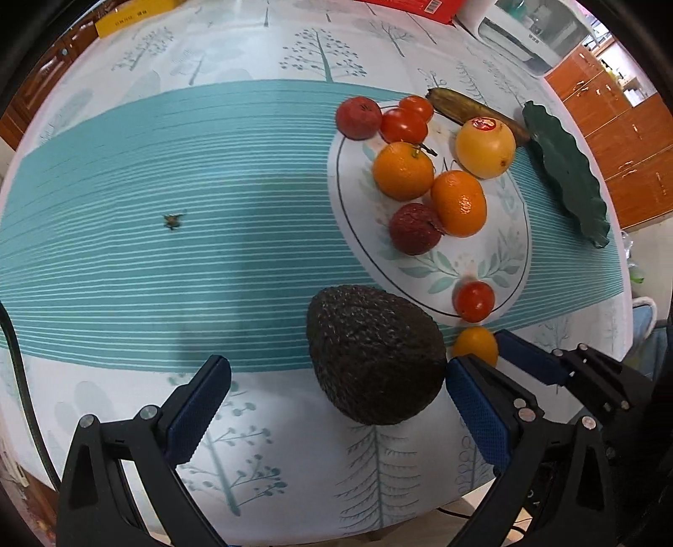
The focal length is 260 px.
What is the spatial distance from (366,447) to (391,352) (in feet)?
0.294

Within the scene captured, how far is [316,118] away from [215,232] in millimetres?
115

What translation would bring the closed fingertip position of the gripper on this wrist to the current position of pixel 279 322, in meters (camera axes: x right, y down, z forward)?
(-0.031, -0.014, 0.011)

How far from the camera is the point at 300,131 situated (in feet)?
0.537

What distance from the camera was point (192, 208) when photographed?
5.52 inches

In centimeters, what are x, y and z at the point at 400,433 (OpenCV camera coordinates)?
(4.3, 9.6, 14.5)

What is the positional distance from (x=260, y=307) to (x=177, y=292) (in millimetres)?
52

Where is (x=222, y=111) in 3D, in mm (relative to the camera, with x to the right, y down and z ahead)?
(-87, -135, 154)

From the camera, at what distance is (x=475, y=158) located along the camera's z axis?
0.163 m

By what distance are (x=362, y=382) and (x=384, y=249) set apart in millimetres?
93

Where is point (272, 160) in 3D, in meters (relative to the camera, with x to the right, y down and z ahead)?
(-0.042, -0.084, 0.156)

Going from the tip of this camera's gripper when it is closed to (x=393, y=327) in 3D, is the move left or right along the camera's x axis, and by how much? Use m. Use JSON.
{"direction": "right", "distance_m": 0.023}

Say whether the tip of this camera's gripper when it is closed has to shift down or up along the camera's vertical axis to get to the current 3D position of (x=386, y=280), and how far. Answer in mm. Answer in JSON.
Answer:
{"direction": "up", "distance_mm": 38}

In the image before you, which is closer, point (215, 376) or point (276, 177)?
point (215, 376)

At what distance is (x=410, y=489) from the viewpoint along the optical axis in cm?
13.9

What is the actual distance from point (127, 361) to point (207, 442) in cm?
7.0

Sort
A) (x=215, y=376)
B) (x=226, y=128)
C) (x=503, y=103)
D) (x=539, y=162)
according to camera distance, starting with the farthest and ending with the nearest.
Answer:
(x=503, y=103)
(x=539, y=162)
(x=226, y=128)
(x=215, y=376)

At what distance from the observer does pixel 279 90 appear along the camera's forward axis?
167 millimetres

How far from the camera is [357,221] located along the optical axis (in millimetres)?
161

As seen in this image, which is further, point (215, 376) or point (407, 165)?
point (407, 165)

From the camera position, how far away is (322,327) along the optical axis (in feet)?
0.348

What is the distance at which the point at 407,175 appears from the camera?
142 millimetres

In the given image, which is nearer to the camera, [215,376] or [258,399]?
[215,376]

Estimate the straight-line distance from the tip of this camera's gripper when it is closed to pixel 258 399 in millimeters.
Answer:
53

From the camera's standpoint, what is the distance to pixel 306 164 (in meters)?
0.160

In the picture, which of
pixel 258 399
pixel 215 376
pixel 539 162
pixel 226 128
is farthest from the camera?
pixel 539 162

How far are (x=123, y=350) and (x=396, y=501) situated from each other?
0.697 ft
